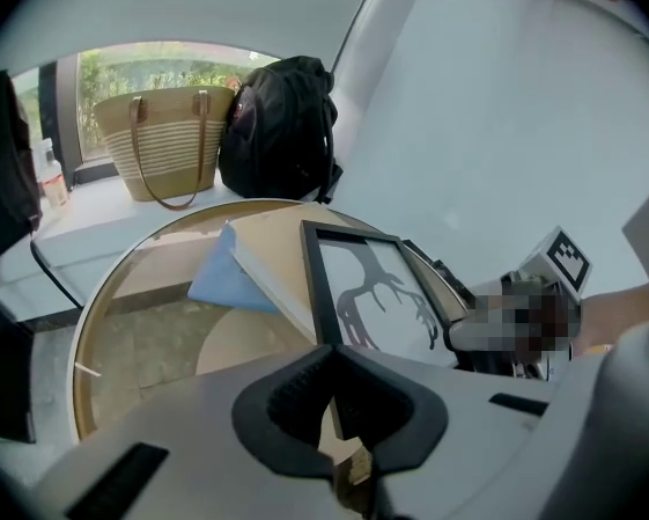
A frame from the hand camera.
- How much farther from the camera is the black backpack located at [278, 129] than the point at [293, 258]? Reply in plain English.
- Approximately 8.9 cm.
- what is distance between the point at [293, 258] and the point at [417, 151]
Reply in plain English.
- About 78.6 cm, straight-line.
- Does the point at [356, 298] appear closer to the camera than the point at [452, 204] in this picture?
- Yes.
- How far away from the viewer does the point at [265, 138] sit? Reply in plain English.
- That's 29.0 cm.
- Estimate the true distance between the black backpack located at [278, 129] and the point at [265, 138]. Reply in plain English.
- About 3.1 cm, straight-line.
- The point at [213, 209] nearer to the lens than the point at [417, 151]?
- Yes.
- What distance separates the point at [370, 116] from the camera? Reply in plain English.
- About 44.3 cm from the camera.
